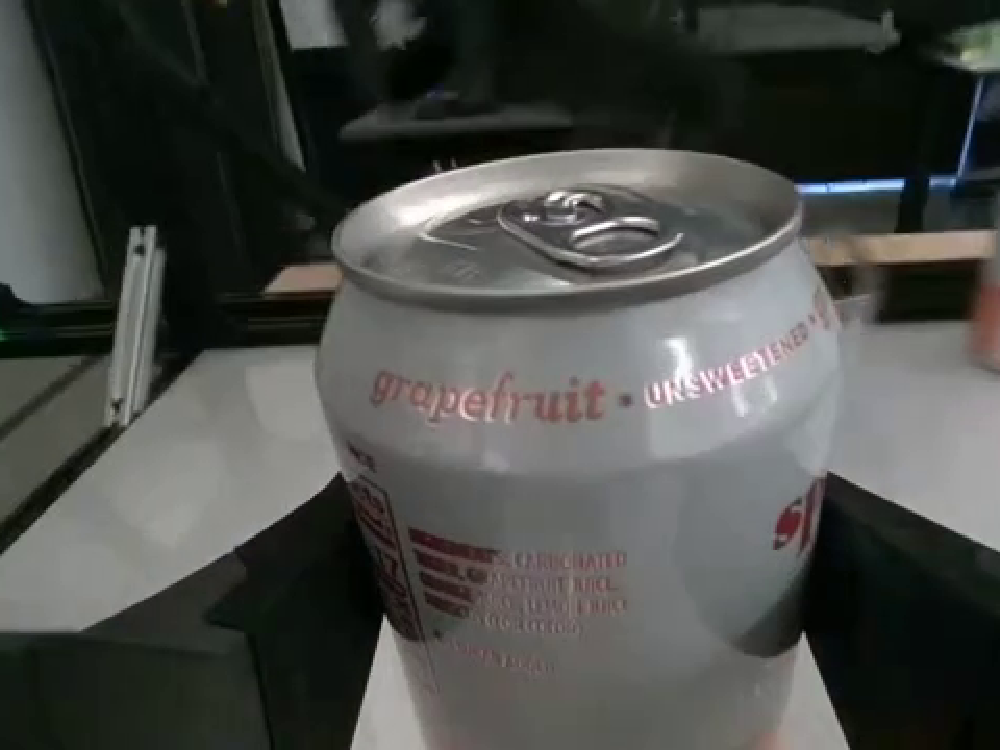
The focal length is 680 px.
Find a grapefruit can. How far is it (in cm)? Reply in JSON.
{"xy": [578, 426], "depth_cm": 6.7}
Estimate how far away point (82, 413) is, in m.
0.485
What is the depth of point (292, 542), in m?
0.077
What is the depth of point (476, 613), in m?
0.077
